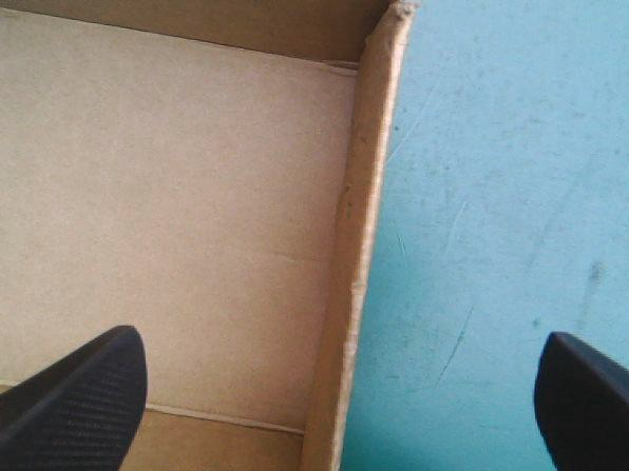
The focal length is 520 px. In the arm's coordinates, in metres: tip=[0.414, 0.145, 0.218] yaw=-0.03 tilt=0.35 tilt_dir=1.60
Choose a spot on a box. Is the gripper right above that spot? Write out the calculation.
Box: at (193, 146)
Where the gripper would land: (342, 346)
Gap right in the image ≈ -0.073 m
Gap up in the image ≈ 0.068 m
Image right, in the arm's axes = (cos(yaw), sin(yaw)) = (cos(-0.03), sin(-0.03)) = (1.000, -0.030)
Image up, in the arm's axes = (-sin(yaw), cos(yaw)) = (0.030, 1.000)
Move = gap right * image right + gap up * image up = -0.073 * (1.000, -0.030) + 0.068 * (0.030, 1.000) = (-0.071, 0.070) m
Goal = tip + move = (0.414, 0.145) + (-0.071, 0.070) = (0.343, 0.215) m
Distance to move = sqrt((-0.071)^2 + 0.070^2) = 0.100 m
Lined up (within 0.02 m)? 0.100 >= 0.02, so no
